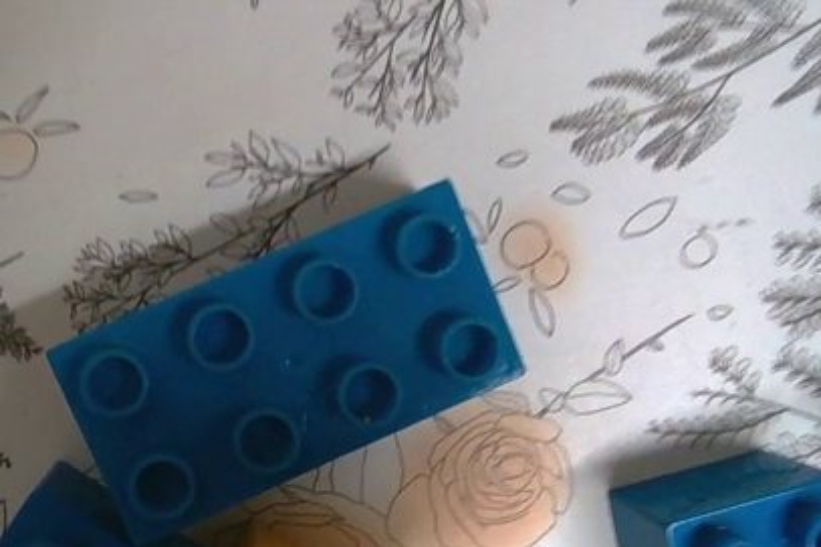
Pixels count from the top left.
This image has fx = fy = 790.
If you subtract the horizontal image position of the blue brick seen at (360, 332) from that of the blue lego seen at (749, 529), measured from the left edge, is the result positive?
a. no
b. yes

b.

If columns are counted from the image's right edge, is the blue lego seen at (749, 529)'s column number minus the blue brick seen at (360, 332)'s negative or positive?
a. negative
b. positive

a.

